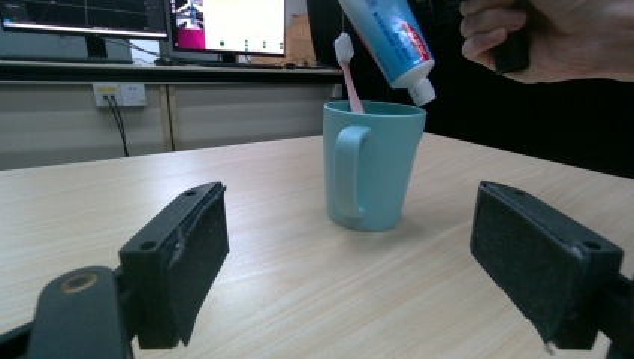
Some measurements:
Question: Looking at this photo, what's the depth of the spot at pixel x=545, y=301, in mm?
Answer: Roughly 69 mm.

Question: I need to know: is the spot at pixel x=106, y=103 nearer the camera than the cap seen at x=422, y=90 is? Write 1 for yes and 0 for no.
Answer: 0

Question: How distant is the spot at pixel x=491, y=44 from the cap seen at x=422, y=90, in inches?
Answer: Roughly 2.3 in.

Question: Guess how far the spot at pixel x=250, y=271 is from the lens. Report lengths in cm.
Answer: Roughly 22.0 cm.

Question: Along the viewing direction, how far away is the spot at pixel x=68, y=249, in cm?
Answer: Roughly 23.5 cm.

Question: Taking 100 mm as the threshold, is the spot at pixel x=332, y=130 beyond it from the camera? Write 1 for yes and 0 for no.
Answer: 1

